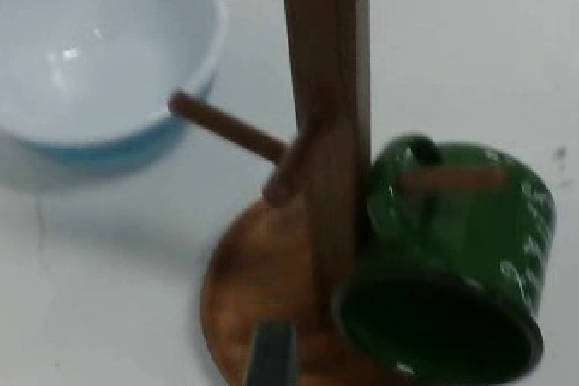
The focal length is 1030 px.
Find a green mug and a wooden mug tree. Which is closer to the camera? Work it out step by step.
Green mug: at (413, 314), depth ≈ 50.0 cm
Wooden mug tree: at (288, 254), depth ≈ 56.0 cm
Depths: 50.0 < 56.0
Answer: green mug
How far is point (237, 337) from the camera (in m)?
0.54
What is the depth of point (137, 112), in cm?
59.8
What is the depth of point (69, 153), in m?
0.54
